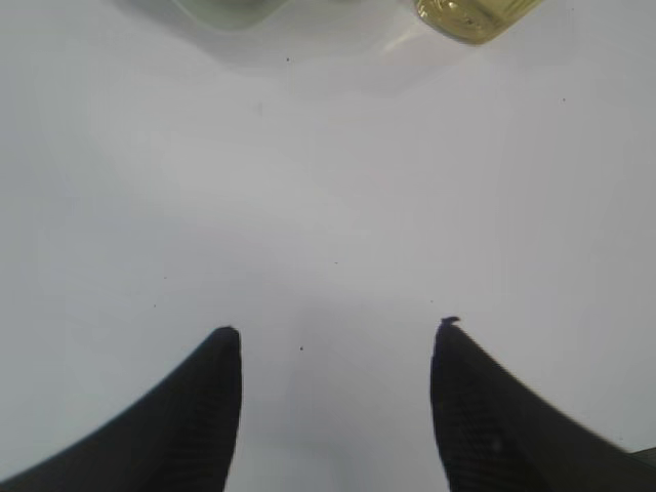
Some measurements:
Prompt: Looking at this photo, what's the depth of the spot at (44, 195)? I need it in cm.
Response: 28.4 centimeters.

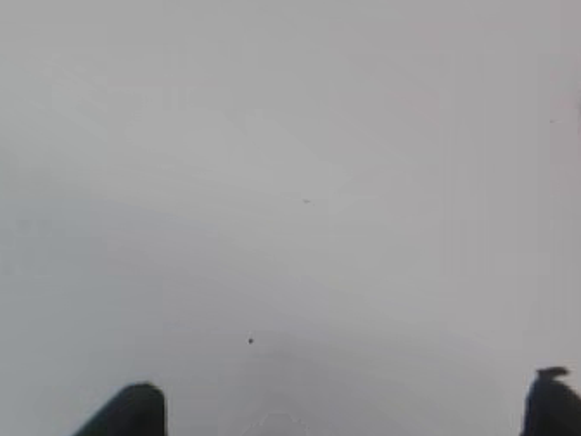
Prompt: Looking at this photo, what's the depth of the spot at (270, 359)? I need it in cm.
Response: 32.7 centimeters.

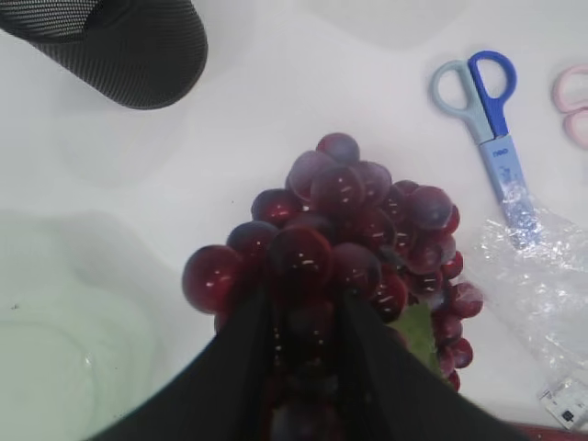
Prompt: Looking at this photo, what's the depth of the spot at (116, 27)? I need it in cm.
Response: 19.2 centimeters.

